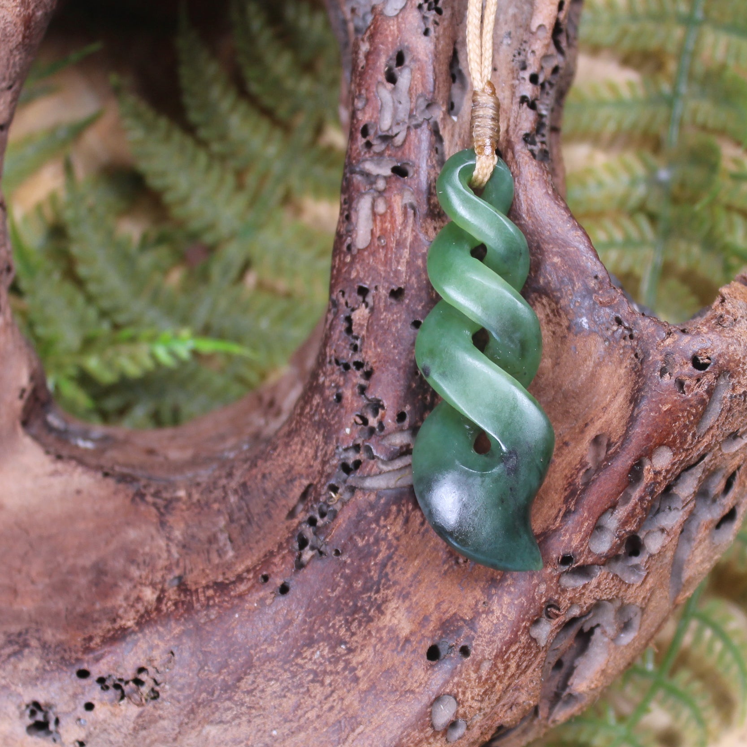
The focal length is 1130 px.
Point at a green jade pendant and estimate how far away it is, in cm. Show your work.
Pixel: (480, 380)
Endpoints: (469, 149), (488, 566)
Apparent span = sqrt((488 - 469)**2 + (566 - 149)**2) = 417 px
Real span ~ 5.9 cm
Distance from the camera = focal length * real span / apparent span = 1130 * 5.9 / 417 = 16.0 cm
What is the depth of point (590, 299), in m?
0.171
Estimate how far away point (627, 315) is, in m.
0.170
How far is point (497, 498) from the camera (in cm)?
15.9
